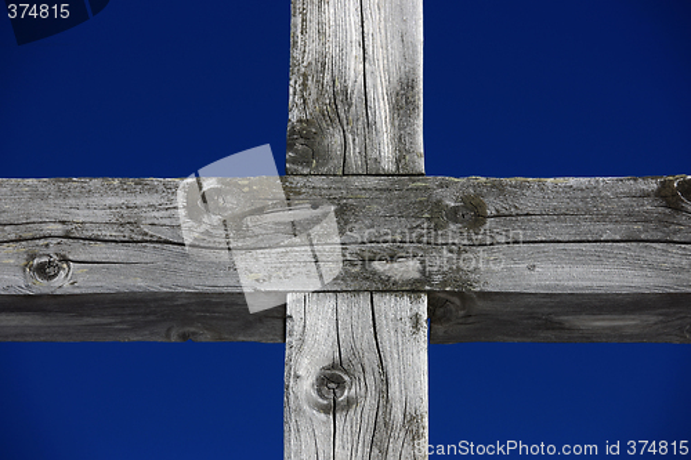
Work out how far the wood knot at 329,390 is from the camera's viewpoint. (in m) 0.738 m.
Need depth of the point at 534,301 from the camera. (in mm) 774 mm.
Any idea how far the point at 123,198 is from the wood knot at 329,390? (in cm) 31.1 cm.
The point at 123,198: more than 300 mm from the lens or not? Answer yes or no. Yes.
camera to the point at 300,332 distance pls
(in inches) 29.4 in.
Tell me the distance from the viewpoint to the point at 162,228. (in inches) 29.6 in.
